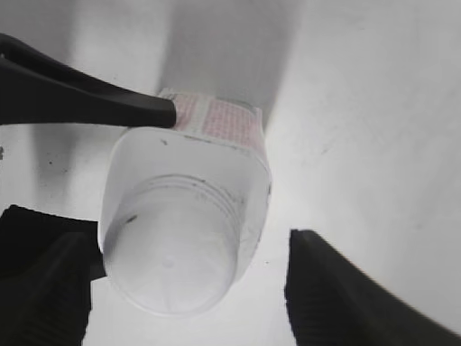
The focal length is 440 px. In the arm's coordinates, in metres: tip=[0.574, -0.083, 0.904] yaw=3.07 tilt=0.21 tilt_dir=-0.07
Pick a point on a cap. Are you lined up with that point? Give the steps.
Cap: pixel (174, 259)
Spot straight below the gripper: (192, 255)
Gap right in the picture ≈ -0.005 m
Gap up in the picture ≈ -0.001 m
Picture right, in the arm's axes = (cos(yaw), sin(yaw)) = (cos(3.07), sin(3.07)) = (-0.997, 0.072)
Picture up, in the arm's axes = (-sin(yaw), cos(yaw)) = (-0.072, -0.997)
Move = gap right · picture right + gap up · picture up = -0.005 · (-0.997, 0.072) + (-0.001) · (-0.072, -0.997) = (0.005, 0.001) m
New position = tip + move = (0.574, -0.083) + (0.005, 0.001) = (0.579, -0.082) m
Length of the move = √(0.005² + 0.001²) = 0.005 m
Lined up (within 0.02 m)? 0.005 < 0.02, so yes
